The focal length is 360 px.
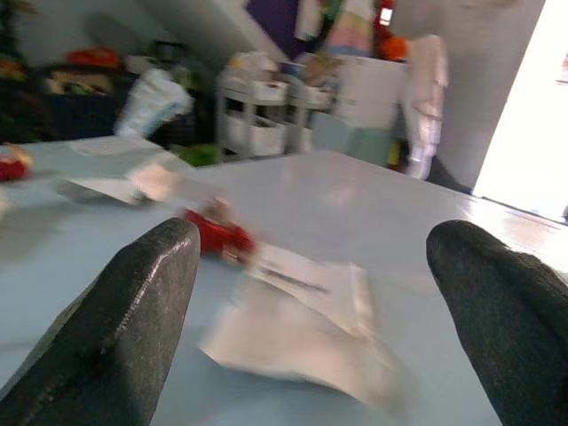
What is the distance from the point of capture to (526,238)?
0.524 meters

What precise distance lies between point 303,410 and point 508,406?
0.521 ft

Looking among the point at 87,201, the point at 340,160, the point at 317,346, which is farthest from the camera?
the point at 340,160

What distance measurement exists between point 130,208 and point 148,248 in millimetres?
364

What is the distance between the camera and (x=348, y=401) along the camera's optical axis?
0.711 feet

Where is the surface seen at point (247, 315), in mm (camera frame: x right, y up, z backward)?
(-27, -81, -271)

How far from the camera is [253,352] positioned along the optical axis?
0.236m

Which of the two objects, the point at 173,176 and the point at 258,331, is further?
the point at 173,176

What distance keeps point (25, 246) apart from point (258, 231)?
0.220 m

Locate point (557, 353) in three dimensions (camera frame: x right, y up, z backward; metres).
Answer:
(0.046, -0.024, -0.060)

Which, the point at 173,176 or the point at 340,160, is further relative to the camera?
the point at 340,160

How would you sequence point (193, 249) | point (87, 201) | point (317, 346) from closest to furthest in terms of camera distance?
point (193, 249) < point (317, 346) < point (87, 201)

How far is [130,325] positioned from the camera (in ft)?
0.199

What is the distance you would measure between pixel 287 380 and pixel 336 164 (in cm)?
64.4

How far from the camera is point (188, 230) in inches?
3.78

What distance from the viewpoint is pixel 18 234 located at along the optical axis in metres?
0.333

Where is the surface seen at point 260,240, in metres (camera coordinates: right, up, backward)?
(-0.024, -0.034, -0.390)

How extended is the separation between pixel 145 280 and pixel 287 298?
238mm

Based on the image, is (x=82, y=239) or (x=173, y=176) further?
(x=173, y=176)

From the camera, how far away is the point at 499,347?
0.072m

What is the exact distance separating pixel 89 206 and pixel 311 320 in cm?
28.2

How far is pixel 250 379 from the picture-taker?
220 millimetres

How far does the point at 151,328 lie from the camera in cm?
6.9
